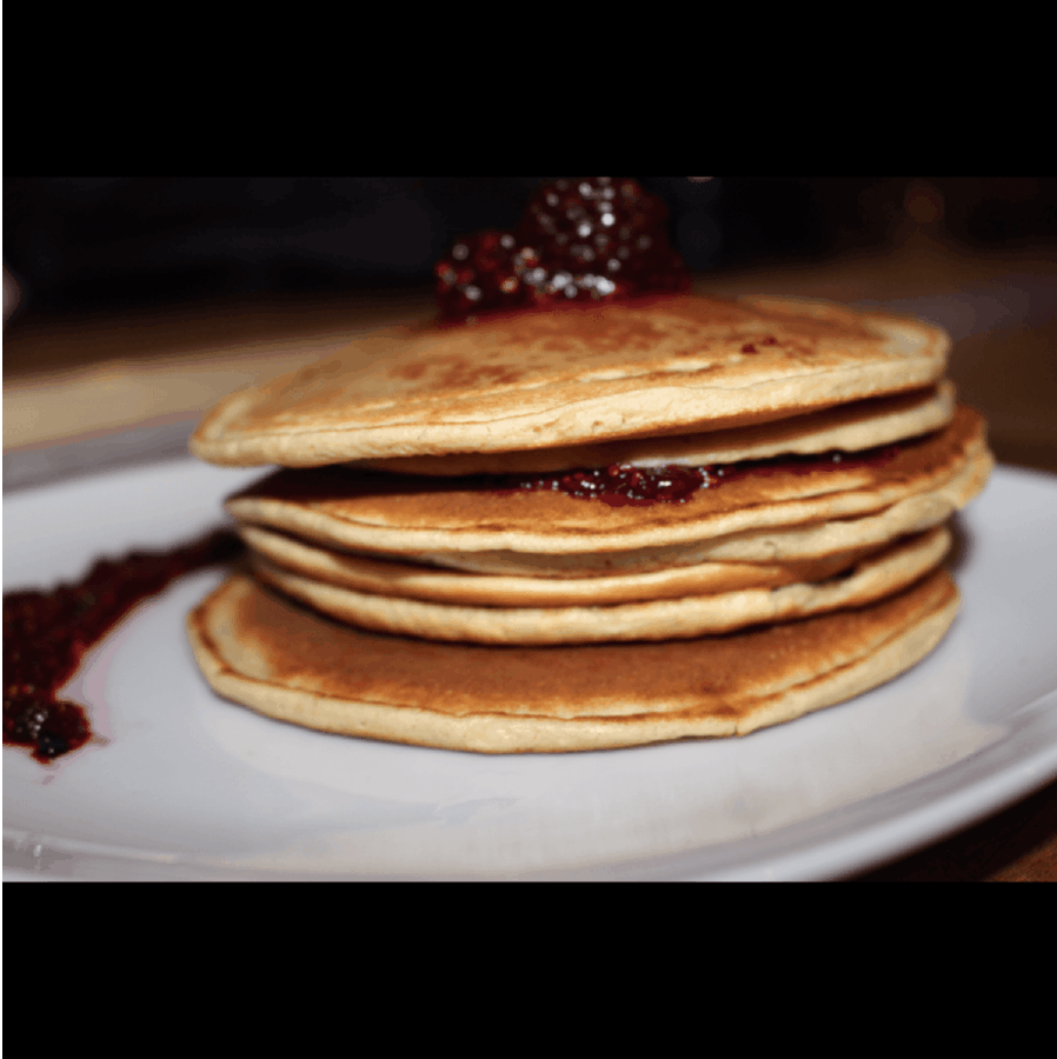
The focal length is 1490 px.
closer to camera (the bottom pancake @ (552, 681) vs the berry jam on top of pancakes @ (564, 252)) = the bottom pancake
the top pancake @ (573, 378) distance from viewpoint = 0.229 m
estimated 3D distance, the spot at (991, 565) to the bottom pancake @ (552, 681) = 0.104 m
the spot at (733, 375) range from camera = 0.225 m
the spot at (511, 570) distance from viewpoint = 0.233 m
